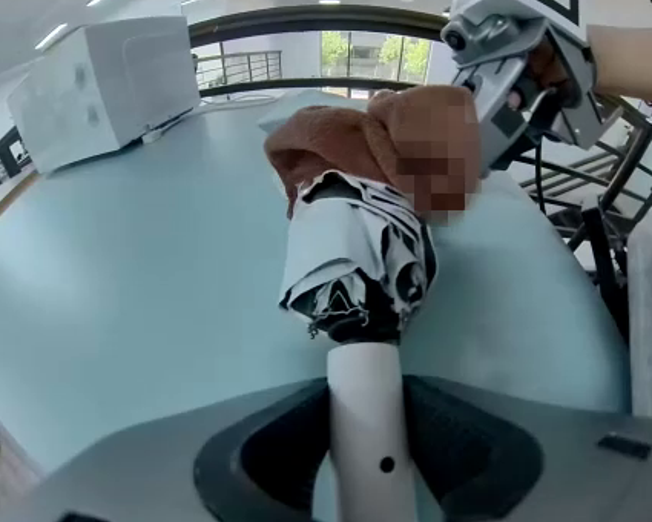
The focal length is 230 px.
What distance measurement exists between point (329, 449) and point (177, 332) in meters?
0.112

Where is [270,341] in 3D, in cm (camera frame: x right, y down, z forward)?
(-3.2, 4.6, 12.9)

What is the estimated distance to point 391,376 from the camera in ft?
0.274

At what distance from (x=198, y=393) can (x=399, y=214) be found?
0.455ft

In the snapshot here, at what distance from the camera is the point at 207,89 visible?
26.40 inches

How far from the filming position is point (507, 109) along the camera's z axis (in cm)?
9.5

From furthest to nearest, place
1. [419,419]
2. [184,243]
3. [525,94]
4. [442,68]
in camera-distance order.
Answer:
[442,68] → [184,243] → [525,94] → [419,419]

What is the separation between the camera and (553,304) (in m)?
0.128

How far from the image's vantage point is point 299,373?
0.115 meters

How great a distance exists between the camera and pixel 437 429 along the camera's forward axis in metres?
0.060

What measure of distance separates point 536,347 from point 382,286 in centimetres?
12.5

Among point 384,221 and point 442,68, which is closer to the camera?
point 384,221

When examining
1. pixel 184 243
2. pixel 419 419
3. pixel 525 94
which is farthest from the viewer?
pixel 184 243

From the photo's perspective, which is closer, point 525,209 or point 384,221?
point 384,221

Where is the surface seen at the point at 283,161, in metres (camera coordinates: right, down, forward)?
(-0.026, -0.057, 0.130)

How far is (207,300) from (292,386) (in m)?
0.081

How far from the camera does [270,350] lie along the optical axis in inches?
4.92

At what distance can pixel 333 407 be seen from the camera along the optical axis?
8.4 cm

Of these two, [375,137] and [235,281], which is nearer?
[375,137]

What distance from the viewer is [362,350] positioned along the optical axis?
3.43 inches

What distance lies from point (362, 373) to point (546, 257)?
21.8cm

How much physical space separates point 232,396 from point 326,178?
122 mm

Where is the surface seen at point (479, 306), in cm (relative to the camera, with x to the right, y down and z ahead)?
(10.4, 3.1, 13.5)
